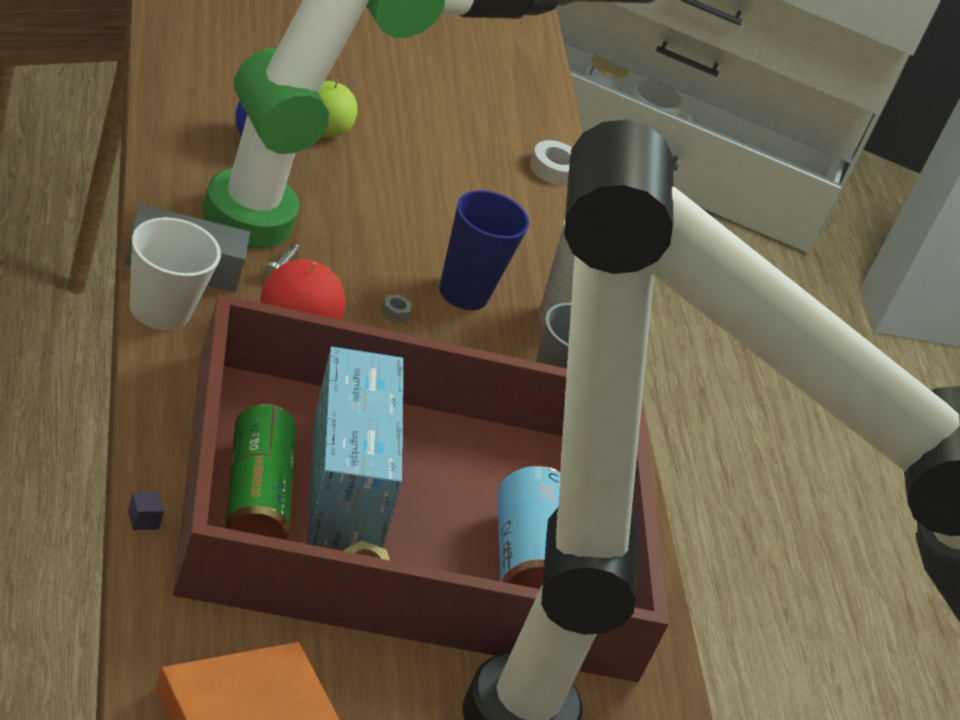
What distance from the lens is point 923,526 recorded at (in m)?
1.584

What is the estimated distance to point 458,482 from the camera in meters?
1.983

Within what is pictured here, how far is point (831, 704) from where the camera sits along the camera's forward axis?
10.248ft

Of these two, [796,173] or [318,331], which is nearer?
[318,331]

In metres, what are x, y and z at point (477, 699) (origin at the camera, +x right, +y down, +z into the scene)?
(-0.002, 0.270, 1.754)

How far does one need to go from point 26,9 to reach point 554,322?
121.7 cm

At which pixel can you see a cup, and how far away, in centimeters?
[480,247], 211.8 centimeters

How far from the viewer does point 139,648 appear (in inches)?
68.29

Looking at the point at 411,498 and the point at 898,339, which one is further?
the point at 898,339

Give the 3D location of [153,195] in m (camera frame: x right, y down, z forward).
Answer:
(-0.321, -0.162, 2.169)

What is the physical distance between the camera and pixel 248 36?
7.972ft

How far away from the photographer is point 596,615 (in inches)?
65.14

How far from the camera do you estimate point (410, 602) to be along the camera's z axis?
1.797 m

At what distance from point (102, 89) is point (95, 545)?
1052 mm

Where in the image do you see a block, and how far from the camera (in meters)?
[145, 510], 1.817 meters

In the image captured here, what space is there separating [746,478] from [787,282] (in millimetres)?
1995

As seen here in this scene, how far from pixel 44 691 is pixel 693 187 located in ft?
5.513

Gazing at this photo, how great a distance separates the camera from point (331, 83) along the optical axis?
230.9 centimetres

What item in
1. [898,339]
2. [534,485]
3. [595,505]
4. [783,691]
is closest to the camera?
[595,505]
